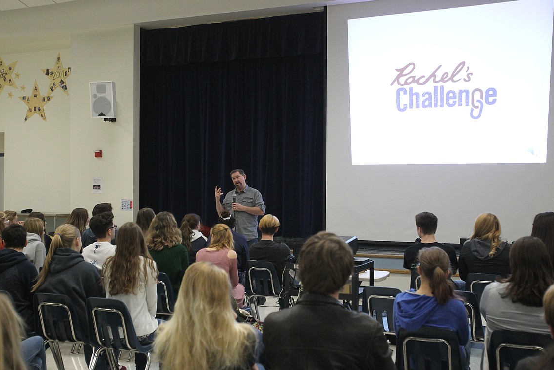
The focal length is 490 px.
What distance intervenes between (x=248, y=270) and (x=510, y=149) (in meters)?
3.31

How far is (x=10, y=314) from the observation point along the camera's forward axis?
138 cm

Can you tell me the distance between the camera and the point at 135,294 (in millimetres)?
2821

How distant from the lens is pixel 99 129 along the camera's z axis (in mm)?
7300

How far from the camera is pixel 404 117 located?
5797 mm

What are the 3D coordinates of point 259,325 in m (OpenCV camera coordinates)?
(-0.10, 0.79, 2.77)

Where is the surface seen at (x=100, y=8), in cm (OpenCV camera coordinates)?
(-254, -253, 709)

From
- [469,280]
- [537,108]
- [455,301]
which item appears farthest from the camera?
[537,108]

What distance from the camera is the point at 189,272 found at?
1.81 metres

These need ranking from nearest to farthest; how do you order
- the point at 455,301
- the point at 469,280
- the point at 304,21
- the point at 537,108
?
the point at 455,301
the point at 469,280
the point at 537,108
the point at 304,21

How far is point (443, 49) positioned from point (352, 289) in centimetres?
337

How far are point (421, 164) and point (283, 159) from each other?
1.93m

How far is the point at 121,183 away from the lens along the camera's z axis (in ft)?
23.7

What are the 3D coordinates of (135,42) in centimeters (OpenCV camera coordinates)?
(-205, -205, 711)

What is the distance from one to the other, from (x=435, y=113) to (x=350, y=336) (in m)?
4.64

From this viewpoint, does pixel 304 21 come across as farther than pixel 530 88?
Yes

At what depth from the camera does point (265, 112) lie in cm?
704

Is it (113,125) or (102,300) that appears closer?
(102,300)

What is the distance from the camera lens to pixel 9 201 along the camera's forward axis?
8500 millimetres

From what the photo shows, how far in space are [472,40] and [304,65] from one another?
7.21 ft

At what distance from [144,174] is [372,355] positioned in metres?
6.56

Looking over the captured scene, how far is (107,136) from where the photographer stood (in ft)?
23.9

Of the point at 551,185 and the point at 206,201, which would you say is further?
the point at 206,201
